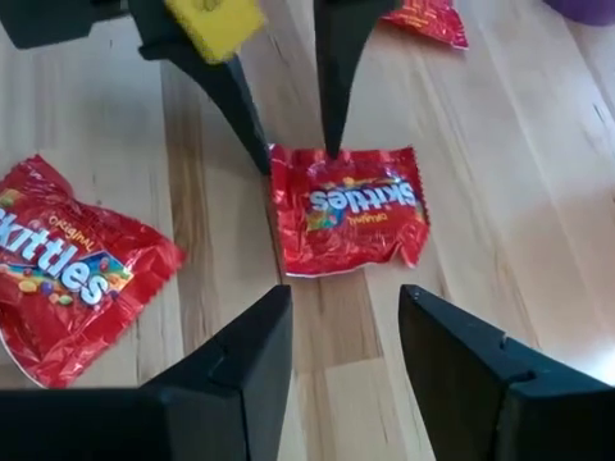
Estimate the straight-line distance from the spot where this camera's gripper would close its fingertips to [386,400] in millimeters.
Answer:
95

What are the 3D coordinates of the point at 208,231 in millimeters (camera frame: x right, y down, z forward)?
(-45, 0, 190)

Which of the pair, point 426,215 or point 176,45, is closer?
point 176,45

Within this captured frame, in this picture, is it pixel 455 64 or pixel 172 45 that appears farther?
pixel 455 64

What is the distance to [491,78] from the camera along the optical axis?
0.911 feet

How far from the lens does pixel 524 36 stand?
305 millimetres

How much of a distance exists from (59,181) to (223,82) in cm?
8.3

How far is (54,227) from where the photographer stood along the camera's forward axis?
0.162 meters

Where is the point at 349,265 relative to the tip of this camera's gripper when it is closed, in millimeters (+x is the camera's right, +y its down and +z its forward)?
(7, -2, 84)

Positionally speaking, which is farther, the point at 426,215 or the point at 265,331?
the point at 426,215

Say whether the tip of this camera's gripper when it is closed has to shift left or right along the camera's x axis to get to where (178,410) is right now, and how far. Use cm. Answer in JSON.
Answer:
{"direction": "left", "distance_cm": 2.4}

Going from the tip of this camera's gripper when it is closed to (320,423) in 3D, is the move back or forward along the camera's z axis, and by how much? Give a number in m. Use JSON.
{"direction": "forward", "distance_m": 0.063}

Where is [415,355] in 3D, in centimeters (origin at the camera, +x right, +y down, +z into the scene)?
(2.4, 2.8, 9.3)

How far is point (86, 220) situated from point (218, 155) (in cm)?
6.7

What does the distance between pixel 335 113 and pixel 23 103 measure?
143 millimetres

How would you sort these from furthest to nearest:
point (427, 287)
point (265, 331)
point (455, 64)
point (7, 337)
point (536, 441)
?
point (455, 64) > point (427, 287) > point (7, 337) > point (265, 331) > point (536, 441)

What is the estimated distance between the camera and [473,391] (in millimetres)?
67

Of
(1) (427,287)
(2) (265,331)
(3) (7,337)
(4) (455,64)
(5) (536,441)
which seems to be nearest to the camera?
(5) (536,441)

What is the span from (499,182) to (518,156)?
0.027 metres

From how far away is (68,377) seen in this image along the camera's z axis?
0.504 ft

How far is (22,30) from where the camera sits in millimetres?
140

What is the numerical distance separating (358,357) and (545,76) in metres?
0.248

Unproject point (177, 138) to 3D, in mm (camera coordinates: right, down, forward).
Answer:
(-63, -45, 203)

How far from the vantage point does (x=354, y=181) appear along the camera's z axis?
0.210 m

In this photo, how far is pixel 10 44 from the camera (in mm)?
200

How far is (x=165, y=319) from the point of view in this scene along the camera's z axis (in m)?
0.172

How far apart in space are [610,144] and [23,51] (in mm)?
359
